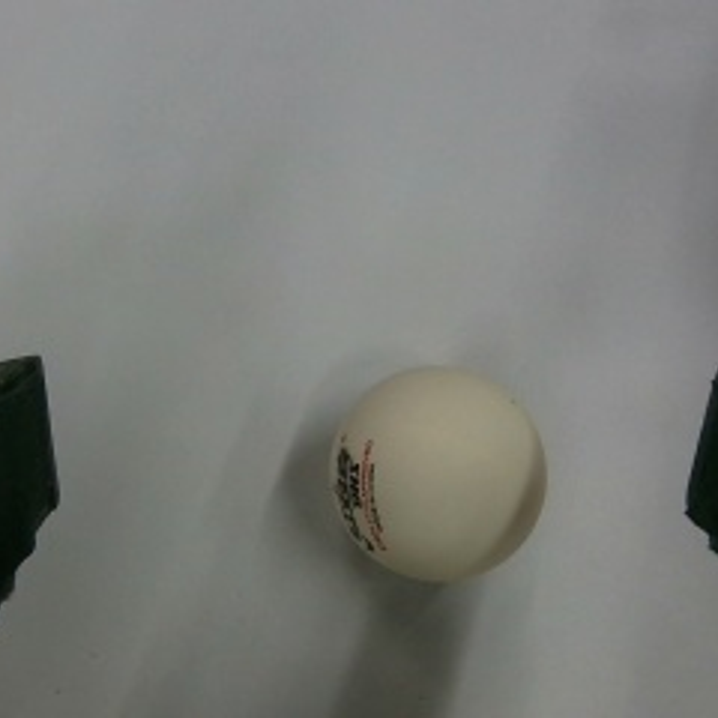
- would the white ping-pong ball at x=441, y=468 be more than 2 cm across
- yep
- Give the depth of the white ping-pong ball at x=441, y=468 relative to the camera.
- 10.6 cm or so.
